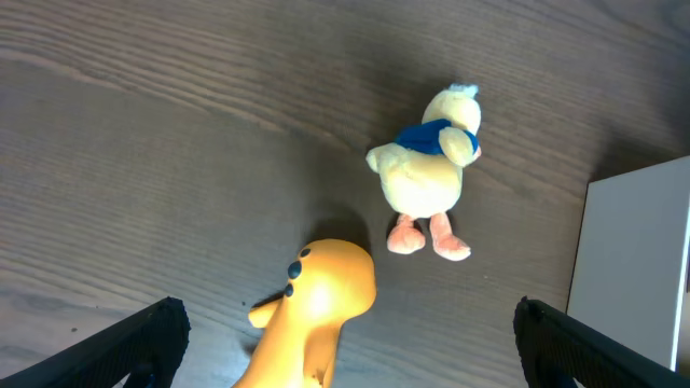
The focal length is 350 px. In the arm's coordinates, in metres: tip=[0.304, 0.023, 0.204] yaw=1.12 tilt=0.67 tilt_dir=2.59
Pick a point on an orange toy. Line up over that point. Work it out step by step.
Orange toy: pixel (329, 295)
Where the gripper would land: (328, 286)
Gap right in the picture ≈ 0.001 m
Gap up in the picture ≈ -0.006 m
Picture right, in the arm's axes = (cos(yaw), sin(yaw)) = (cos(1.12), sin(1.12)) = (0.436, 0.900)
Picture up, in the arm's axes = (-sin(yaw), cos(yaw)) = (-0.900, 0.436)
Move = gap right · picture right + gap up · picture up = 0.001 · (0.436, 0.900) + (-0.006) · (-0.900, 0.436) = (0.006, -0.002) m
New position = tip + move = (0.304, 0.023) + (0.006, -0.002) = (0.310, 0.021) m
Distance to move = √(0.006² + (-0.002)²) = 0.006 m
Lined up to begin with (within 0.02 m)? 0.006 < 0.02, so yes
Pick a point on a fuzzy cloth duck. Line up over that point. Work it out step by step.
Fuzzy cloth duck: pixel (417, 163)
Where the gripper would land: (328, 286)
Gap right in the picture ≈ 0.065 m
Gap up in the picture ≈ 0.090 m
Picture right, in the arm's axes = (cos(yaw), sin(yaw)) = (cos(1.12), sin(1.12)) = (0.436, 0.900)
Picture up, in the arm's axes = (-sin(yaw), cos(yaw)) = (-0.900, 0.436)
Move = gap right · picture right + gap up · picture up = 0.065 · (0.436, 0.900) + 0.090 · (-0.900, 0.436) = (-0.053, 0.098) m
New position = tip + move = (0.304, 0.023) + (-0.053, 0.098) = (0.251, 0.121) m
Distance to move = √((-0.053)² + 0.098²) = 0.111 m
Lined up to begin with (within 0.02 m)? 0.111 ≥ 0.02, so no
